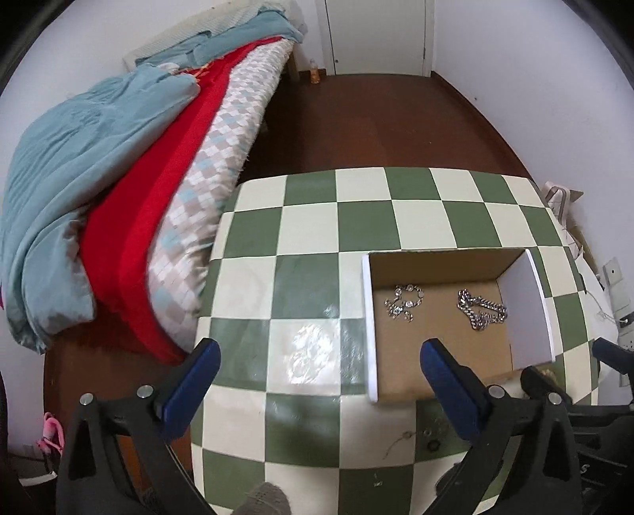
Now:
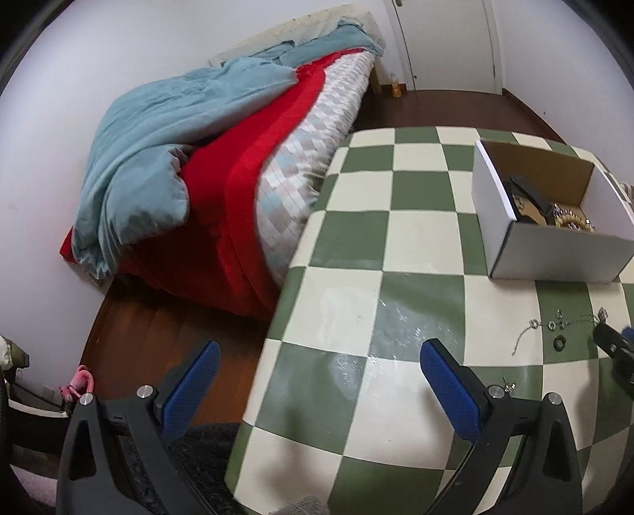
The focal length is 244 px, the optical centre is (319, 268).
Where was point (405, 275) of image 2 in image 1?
[286, 394]
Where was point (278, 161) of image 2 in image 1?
[163, 242]
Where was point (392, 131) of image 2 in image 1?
[284, 181]
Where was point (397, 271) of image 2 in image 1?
[279, 392]
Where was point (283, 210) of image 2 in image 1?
[175, 305]
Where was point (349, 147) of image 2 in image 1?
[234, 213]
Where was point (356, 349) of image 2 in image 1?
[255, 456]
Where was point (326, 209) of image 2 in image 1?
[211, 314]
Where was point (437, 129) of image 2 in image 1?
[336, 175]
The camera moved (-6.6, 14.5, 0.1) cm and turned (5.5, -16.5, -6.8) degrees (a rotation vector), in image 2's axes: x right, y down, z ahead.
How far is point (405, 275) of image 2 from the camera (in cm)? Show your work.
Same point in image 1: (286, 394)
Lens distortion: too large to triangulate
Estimated depth ≈ 21.0 cm
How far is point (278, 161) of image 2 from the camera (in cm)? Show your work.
Same point in image 1: (163, 242)
Lens distortion: too large to triangulate
Estimated depth ≈ 36.2 cm
